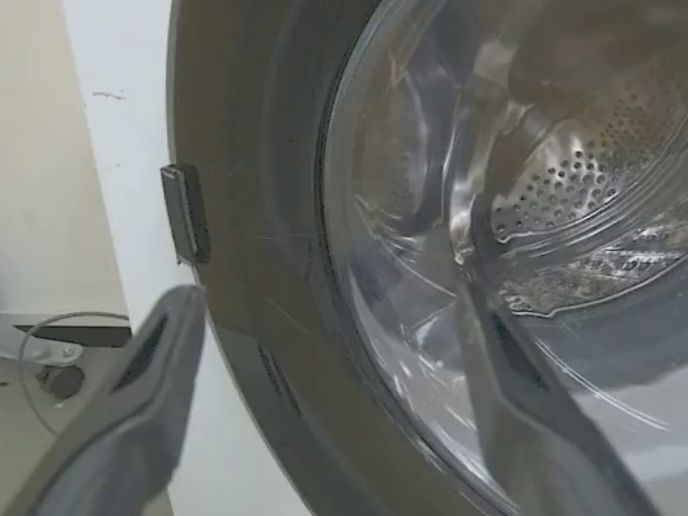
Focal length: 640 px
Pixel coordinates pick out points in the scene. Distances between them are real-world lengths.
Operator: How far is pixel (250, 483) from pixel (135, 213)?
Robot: 23.5 cm
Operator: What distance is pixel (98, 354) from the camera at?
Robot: 106.4 cm
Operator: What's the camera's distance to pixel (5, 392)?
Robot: 103.5 cm
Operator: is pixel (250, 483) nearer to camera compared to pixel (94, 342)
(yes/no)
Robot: Yes
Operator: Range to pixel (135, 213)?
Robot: 40.6 cm
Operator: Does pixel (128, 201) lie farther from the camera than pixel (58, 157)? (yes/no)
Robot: No
